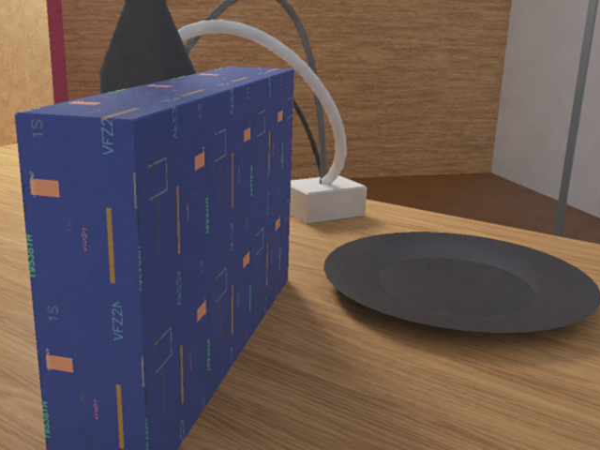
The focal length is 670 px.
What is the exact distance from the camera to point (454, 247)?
68.7 centimetres

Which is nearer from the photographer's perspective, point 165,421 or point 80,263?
point 80,263

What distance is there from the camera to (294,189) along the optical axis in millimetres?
790

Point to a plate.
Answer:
[462,282]

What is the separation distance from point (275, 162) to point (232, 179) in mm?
107

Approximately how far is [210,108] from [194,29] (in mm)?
317

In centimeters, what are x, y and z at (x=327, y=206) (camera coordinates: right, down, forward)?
(3.2, -2.1, 78.4)

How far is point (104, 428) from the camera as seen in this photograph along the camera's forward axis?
32.9 cm

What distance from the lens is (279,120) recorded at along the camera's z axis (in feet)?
1.723

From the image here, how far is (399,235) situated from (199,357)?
360mm

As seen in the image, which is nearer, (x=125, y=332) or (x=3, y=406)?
(x=125, y=332)

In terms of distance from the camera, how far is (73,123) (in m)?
0.285

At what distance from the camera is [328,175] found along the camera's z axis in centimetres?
79.2

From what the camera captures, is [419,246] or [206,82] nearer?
[206,82]

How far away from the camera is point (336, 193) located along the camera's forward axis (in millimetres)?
784

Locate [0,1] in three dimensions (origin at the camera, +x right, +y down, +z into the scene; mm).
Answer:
(-502, -375, 1107)

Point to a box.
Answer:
(153, 247)

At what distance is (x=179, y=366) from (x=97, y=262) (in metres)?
0.087

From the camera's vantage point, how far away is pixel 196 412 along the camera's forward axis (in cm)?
39.5
